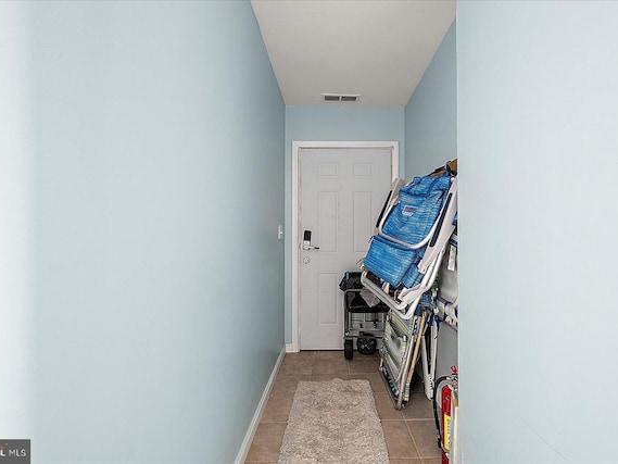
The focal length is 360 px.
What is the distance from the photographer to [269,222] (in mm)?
3012

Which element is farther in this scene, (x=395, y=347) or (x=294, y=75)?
(x=294, y=75)

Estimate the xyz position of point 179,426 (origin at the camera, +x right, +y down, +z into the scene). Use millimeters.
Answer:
(-412, 618, 1151)

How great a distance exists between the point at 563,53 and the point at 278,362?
10.7 feet

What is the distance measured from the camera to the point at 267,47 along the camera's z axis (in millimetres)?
2760

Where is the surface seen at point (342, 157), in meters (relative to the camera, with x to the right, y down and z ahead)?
(0.37, -0.82, 3.99)

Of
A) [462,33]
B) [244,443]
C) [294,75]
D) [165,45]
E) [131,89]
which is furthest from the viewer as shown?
[294,75]

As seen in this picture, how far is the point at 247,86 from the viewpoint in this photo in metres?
2.11

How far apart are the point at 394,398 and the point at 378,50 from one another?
8.58ft

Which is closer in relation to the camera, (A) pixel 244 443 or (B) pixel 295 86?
(A) pixel 244 443

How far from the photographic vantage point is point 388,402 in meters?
2.69

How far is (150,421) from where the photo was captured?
96 centimetres

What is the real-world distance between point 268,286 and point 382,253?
1.07 metres

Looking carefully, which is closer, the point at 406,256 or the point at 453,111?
the point at 406,256

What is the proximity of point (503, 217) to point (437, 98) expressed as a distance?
2.13 metres

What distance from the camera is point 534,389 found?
85cm

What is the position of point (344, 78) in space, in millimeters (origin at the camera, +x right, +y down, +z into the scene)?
(322, -1384, 3293)

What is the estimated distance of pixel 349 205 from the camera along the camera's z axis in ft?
13.1

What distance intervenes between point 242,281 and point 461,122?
1.33 m

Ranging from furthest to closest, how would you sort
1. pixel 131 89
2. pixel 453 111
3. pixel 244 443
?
pixel 453 111
pixel 244 443
pixel 131 89

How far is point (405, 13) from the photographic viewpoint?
7.65 ft

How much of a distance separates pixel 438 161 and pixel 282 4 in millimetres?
1532

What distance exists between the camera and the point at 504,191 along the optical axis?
0.97 meters
